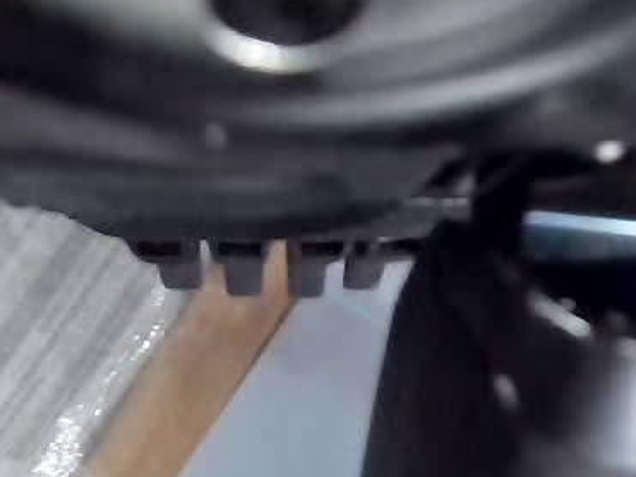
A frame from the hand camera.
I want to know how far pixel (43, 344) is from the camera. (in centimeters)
68.0 cm
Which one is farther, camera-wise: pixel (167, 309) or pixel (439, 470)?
pixel (167, 309)
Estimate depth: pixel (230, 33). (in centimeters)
4.7 cm
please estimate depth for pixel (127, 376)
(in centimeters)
71.6 cm
